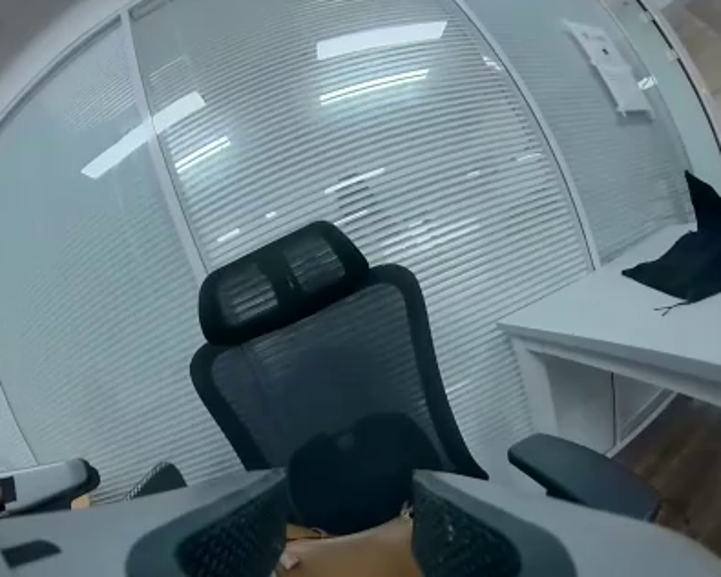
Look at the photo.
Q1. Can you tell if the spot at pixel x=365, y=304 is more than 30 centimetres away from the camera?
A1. yes

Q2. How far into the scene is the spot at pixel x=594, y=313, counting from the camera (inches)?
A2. around 19.8 inches

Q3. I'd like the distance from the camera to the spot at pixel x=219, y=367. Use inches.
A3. around 21.4 inches

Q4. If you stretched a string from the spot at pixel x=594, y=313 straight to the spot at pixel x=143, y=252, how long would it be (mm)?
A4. around 1129 millimetres

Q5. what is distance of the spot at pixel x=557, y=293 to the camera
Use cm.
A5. around 73.7 centimetres

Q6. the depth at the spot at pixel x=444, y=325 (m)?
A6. around 0.724 metres

